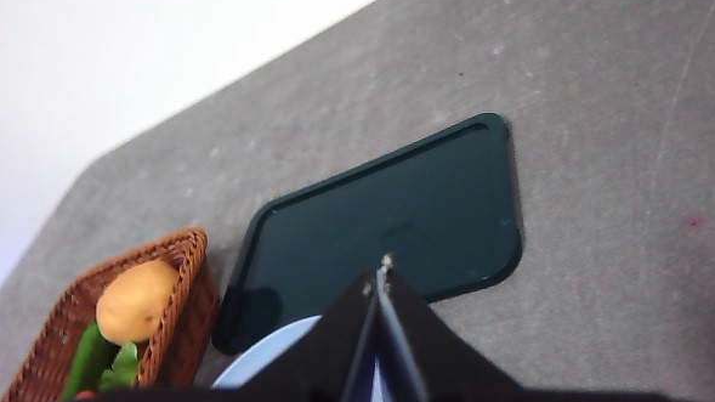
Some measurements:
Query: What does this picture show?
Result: A robot gripper is over a grey surface with a dark tray, a wicker basket of produce-like items and part of a pale round dish.
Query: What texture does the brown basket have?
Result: A woven wicker texture
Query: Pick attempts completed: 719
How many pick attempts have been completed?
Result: 719 pick attempts
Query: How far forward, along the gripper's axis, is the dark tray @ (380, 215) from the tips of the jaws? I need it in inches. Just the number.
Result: 11.4
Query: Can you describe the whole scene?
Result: A dark rectangular tray with rounded corners lies on a grey surface, seen at a tilt. To the left is a brown wicker basket holding a yellowish rounded item and some green items, and part of a pale, round-edged dish shows at the bottom. The dark gripper points in from the bottom edge, and a bright white area fills the upper left.
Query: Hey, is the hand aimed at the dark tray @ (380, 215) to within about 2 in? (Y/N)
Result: N
